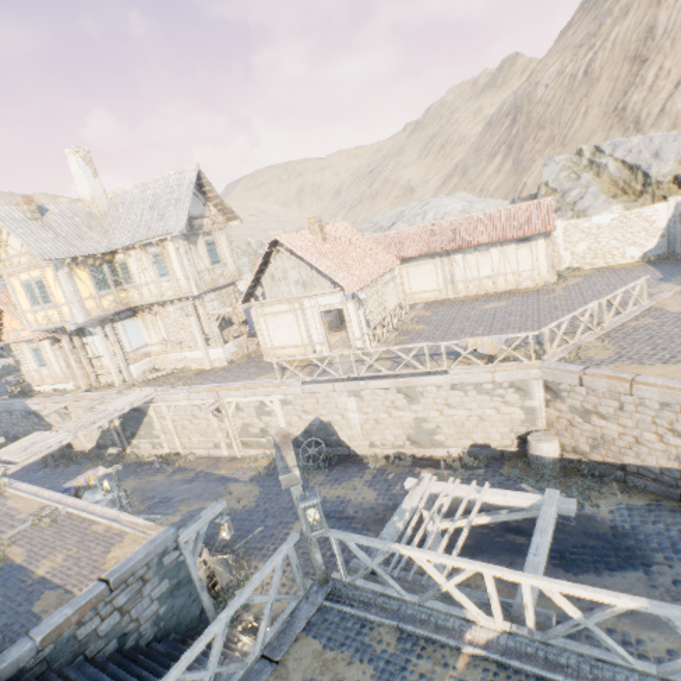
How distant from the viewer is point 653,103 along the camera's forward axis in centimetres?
4558

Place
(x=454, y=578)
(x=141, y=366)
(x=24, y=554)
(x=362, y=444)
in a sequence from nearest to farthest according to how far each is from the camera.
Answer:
1. (x=454, y=578)
2. (x=24, y=554)
3. (x=362, y=444)
4. (x=141, y=366)

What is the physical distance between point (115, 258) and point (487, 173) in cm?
6111

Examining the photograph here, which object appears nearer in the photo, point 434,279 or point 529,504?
point 529,504

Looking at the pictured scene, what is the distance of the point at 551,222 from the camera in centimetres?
2416

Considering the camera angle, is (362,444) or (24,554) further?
(362,444)

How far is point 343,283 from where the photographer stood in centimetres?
1905

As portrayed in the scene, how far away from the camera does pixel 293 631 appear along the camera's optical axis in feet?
22.3

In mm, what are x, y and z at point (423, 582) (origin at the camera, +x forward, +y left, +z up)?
(7362, -1421, -4129)

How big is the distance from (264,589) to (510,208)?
24.7m

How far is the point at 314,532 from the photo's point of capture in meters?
5.85

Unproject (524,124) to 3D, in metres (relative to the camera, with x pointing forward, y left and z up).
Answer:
(67.91, -27.70, 32.26)

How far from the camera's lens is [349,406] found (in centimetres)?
1767

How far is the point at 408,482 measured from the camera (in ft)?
34.2

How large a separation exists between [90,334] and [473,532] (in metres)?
22.5

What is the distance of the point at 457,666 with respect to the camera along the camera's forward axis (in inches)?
223

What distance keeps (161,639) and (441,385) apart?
11016 millimetres

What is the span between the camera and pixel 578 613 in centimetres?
518

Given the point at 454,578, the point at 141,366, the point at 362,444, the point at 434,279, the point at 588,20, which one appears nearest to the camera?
the point at 454,578

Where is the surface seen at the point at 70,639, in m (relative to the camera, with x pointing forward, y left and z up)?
(8.47, 5.17, -5.75)

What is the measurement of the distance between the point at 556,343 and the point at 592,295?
8.45m

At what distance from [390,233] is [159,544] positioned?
25.1 meters

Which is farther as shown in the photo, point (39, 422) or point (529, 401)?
point (39, 422)
